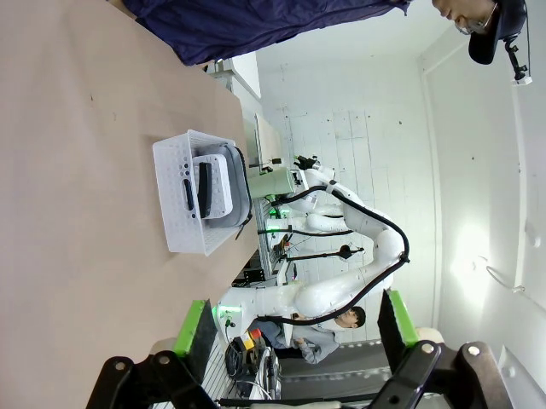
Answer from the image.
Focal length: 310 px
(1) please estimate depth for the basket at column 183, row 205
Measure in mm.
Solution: Approx. 504 millimetres.
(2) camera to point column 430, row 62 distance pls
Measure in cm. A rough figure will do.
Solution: Approx. 311 centimetres.
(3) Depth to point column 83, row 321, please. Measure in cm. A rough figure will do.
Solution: Approx. 30 centimetres.
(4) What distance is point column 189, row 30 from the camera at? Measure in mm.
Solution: Approx. 518 millimetres.
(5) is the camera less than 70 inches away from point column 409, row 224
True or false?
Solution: False.
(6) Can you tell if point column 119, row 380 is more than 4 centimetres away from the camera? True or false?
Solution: True.
